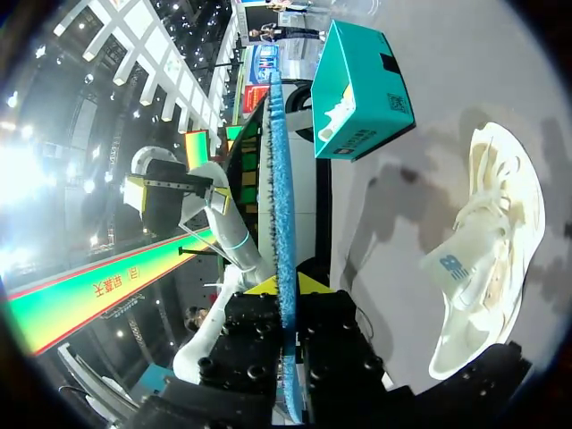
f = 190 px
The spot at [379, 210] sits 472 mm from the camera.
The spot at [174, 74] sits 4751 mm from the camera.
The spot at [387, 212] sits 431 mm from the camera.
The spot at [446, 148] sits 224 mm from the camera.
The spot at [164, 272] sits 5062 mm from the camera.
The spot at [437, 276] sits 95 mm from the camera.
